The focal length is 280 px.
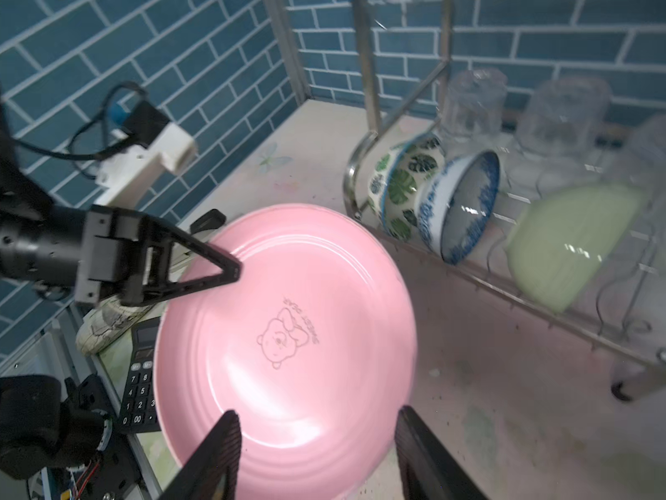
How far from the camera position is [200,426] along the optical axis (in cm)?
20.8

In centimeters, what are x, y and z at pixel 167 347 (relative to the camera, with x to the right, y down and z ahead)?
(-13.6, 7.5, 21.9)

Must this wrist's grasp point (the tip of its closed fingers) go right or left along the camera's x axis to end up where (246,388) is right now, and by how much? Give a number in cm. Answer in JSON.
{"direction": "left", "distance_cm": 6.2}

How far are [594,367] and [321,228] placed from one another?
12.26 inches

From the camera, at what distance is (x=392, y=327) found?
192mm

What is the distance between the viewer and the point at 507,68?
1.599ft

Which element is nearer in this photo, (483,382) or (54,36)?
(483,382)

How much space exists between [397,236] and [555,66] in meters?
0.353

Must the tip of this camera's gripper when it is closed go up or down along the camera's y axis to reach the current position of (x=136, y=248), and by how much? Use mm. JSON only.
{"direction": "up", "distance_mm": 55}

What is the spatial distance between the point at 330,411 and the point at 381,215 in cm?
21.1

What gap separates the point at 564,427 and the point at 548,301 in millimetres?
119

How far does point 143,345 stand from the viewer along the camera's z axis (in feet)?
1.345

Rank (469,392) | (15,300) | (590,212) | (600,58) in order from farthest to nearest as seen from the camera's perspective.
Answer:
(15,300)
(600,58)
(469,392)
(590,212)

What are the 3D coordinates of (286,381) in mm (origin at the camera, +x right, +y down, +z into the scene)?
(-37, 96, 212)

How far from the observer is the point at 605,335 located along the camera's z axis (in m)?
0.315

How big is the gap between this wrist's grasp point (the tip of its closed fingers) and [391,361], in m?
0.105

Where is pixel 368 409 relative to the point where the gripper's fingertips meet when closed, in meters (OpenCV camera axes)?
(0.030, 0.045, 0.093)

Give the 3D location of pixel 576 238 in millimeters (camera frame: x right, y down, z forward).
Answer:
(203, -9, 251)

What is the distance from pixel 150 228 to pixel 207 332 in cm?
9.4

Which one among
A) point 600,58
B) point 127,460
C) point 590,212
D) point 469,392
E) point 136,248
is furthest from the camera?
point 600,58

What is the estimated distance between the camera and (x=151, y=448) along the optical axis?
0.351 m

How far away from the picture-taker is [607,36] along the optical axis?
39.4 centimetres

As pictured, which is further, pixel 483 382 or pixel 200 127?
pixel 200 127

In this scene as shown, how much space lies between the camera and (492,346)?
331 mm

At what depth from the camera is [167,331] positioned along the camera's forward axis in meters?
0.220

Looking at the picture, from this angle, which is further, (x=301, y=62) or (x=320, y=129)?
(x=301, y=62)

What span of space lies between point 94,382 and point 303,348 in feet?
1.394
